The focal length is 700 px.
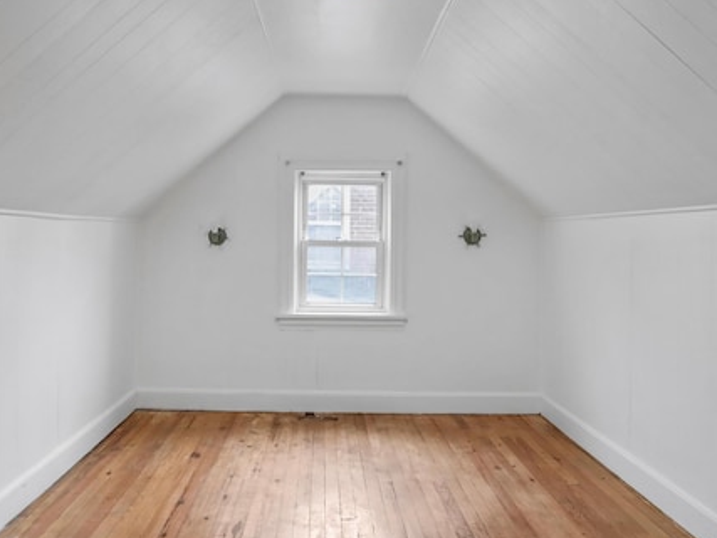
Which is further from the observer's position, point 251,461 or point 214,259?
point 214,259

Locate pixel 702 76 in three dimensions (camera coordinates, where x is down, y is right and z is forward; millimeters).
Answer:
(-607, 1085, 2206)

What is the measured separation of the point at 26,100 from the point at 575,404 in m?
3.76

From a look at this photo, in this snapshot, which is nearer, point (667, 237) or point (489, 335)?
point (667, 237)

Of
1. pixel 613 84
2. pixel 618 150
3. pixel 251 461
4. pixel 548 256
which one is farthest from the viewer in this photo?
pixel 548 256

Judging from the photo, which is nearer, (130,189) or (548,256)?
(130,189)

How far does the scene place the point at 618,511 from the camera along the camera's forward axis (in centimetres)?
342

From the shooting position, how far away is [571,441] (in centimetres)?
462

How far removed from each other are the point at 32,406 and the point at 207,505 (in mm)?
993

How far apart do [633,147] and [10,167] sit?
2.58m

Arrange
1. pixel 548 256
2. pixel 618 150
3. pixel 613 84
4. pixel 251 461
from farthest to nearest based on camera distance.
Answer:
pixel 548 256 → pixel 251 461 → pixel 618 150 → pixel 613 84

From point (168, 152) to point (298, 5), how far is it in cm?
143

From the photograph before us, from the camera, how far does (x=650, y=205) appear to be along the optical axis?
3516mm

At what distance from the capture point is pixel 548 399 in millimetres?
5155

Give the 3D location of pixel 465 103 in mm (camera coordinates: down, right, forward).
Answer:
(-998, 646, 4184)

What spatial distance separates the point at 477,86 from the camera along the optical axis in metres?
3.78

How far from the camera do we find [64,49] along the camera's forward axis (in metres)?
2.23

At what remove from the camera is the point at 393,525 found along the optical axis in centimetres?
322

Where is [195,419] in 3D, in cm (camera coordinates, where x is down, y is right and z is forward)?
(107, -116, 497)

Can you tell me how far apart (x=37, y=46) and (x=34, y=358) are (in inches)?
73.5

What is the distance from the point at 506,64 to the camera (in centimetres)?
325

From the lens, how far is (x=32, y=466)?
11.2 feet

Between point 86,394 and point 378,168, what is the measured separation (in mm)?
2573
